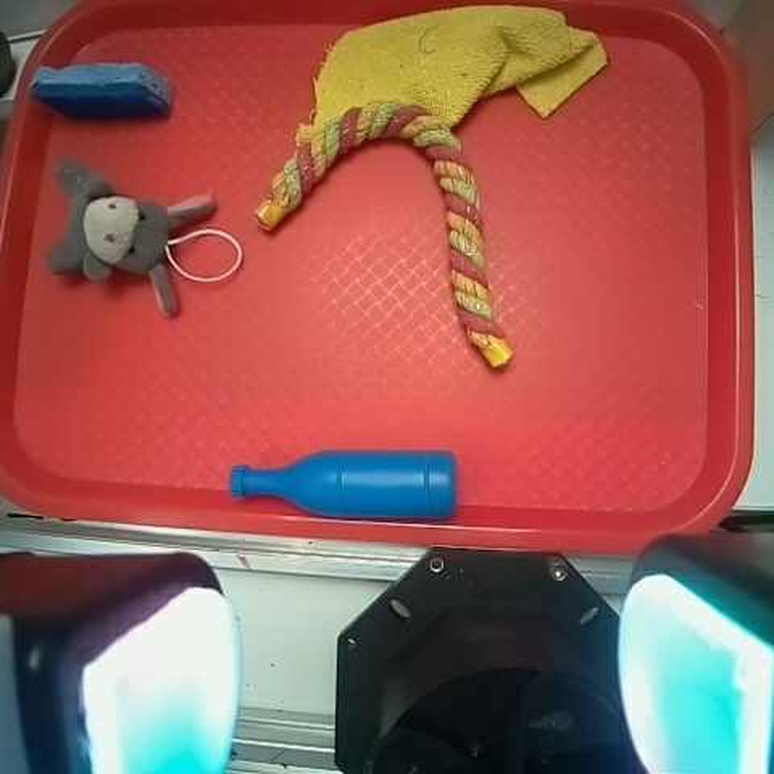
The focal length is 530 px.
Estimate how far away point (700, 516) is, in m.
0.26
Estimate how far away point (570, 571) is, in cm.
25.1
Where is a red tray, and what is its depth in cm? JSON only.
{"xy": [113, 411], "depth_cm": 28.8}
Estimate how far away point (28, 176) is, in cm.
29.6
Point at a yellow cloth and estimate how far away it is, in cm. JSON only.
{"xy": [441, 60], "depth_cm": 27.5}
